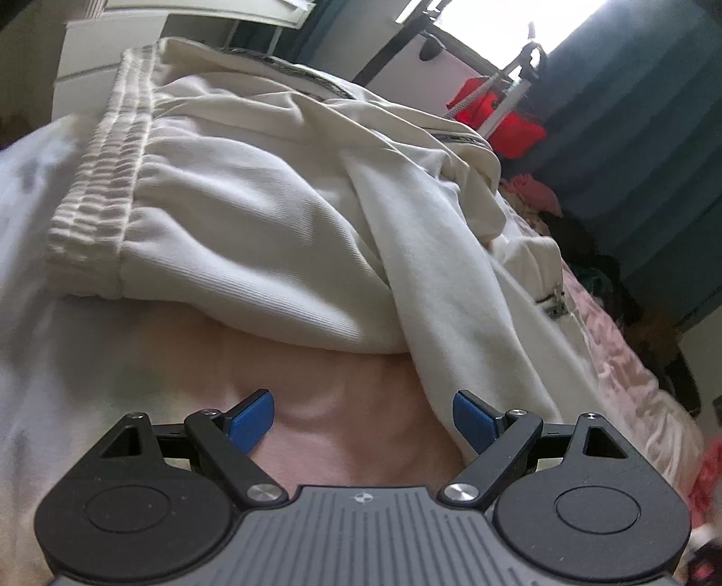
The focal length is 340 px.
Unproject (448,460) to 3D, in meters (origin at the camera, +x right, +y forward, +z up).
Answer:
(0.052, 0.191, -0.095)

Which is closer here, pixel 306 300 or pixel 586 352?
pixel 306 300

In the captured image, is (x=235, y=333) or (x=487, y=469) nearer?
(x=487, y=469)

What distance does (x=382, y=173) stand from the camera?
245 mm

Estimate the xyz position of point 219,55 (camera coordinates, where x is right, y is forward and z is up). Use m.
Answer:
(-0.159, 0.256, 0.275)

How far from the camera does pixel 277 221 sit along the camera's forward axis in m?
0.168

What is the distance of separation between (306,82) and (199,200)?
265mm

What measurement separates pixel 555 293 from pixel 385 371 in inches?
11.41

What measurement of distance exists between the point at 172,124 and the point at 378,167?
16.1 centimetres

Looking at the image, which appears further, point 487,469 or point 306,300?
point 306,300

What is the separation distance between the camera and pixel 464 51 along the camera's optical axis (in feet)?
4.184

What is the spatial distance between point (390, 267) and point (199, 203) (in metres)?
0.111

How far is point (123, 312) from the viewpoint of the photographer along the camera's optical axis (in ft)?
0.425

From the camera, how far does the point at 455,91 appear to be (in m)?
1.399

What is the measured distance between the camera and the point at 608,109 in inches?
42.41

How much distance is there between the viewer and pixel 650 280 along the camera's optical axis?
1.433 meters

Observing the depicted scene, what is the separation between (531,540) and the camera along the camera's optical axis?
0.042 metres
